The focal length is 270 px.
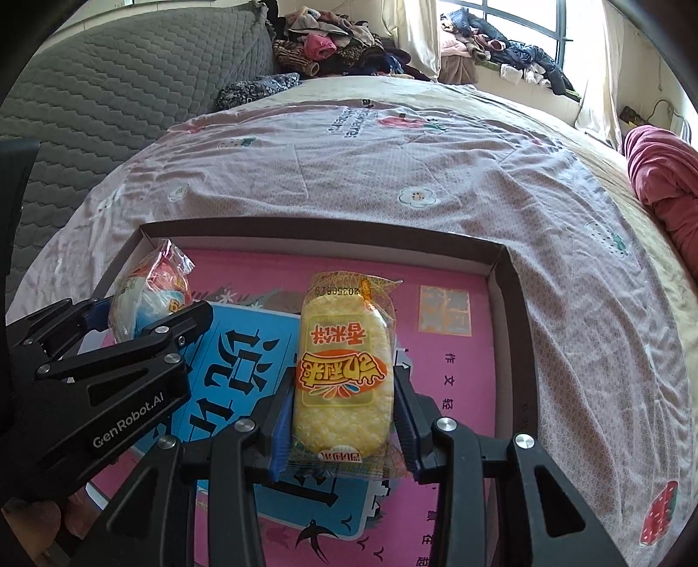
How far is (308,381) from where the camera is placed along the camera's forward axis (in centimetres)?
9.5

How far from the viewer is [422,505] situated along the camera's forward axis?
0.305ft

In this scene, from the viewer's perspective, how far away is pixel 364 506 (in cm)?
9.5

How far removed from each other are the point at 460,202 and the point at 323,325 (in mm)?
178

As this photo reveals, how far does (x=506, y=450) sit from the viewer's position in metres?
0.063

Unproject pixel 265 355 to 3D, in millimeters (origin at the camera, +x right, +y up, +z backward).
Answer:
(-44, -29, -139)

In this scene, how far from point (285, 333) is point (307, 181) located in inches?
6.33

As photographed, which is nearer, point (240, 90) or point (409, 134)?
point (409, 134)

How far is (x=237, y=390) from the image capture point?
0.421ft

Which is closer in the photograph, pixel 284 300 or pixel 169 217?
pixel 284 300

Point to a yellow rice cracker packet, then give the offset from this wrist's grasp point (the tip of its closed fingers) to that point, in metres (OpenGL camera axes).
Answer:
(342, 370), offset (-0.003, 0.012, 0.034)

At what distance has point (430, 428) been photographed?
0.240ft

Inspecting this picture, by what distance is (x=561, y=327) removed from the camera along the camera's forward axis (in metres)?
0.139

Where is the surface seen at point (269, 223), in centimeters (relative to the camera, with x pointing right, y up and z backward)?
(-5.5, 5.6, -17.7)

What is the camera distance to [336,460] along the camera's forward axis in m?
0.081

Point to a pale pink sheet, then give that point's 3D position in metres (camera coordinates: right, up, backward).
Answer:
[392,174], at (0.044, 0.125, -0.236)

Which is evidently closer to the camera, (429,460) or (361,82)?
(429,460)

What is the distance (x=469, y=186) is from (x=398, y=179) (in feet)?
0.228

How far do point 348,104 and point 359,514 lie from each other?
601 millimetres
